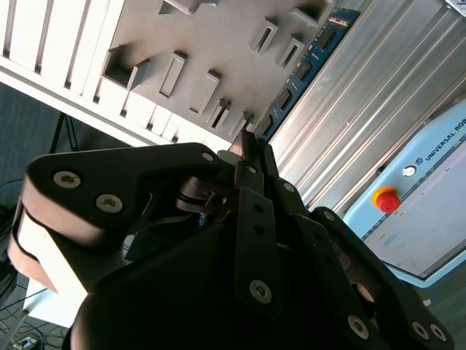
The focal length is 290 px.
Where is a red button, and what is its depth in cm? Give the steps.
Position in the image: (389, 202)
Endpoints: (378, 207), (397, 197)
Apparent size = √((397 − 378)² + (207 − 197)²) = 21 px
Real size ≈ 2.8 cm
Distance = focal length × real size ÷ apparent size = 290 × 2.8 ÷ 21 = 38.7 cm
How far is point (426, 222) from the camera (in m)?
0.445
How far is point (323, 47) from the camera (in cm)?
15.0
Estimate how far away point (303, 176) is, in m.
0.444
